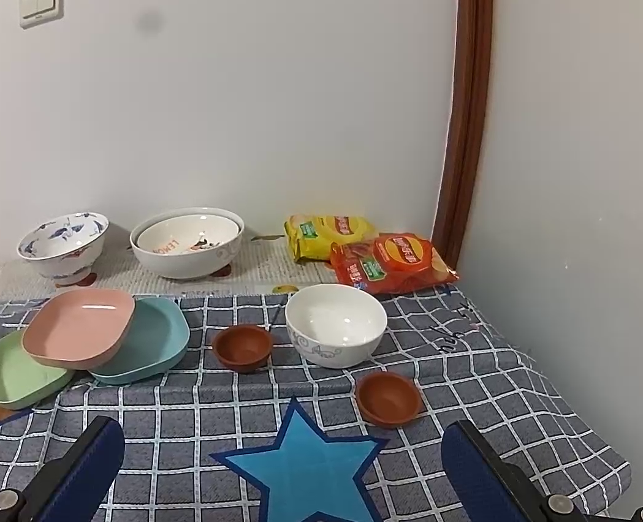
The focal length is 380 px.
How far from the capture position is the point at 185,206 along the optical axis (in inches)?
27.28

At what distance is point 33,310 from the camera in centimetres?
45.5

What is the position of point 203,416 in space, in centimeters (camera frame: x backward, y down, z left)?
(-35.6, 16.1, 12.2)

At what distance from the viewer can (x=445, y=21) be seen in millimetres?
631

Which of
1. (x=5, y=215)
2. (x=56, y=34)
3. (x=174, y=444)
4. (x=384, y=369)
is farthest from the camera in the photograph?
(x=5, y=215)

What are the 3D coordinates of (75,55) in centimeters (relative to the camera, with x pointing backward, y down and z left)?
(-50.4, -39.6, 42.3)

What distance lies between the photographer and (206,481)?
28.9 cm

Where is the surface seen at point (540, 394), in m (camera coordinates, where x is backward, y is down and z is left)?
(-0.429, 0.168, -0.304)

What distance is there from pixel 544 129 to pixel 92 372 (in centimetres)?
74.6

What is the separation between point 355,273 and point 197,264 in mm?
238

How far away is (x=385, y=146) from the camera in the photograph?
0.736 metres

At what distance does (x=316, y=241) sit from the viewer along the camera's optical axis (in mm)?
645

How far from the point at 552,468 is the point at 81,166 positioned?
86.6 cm

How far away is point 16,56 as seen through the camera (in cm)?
45.7

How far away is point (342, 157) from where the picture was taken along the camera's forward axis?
72.8cm

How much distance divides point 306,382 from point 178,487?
0.602 ft

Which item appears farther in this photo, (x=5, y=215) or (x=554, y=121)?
(x=5, y=215)

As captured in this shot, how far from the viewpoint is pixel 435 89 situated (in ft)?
2.297

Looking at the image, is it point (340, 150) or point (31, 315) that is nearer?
point (31, 315)

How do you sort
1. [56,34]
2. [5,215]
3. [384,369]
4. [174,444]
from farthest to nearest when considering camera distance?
[5,215]
[56,34]
[384,369]
[174,444]

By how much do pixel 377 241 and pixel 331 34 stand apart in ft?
1.297

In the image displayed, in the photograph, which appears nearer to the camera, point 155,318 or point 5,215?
point 155,318

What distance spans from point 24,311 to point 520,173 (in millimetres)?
869
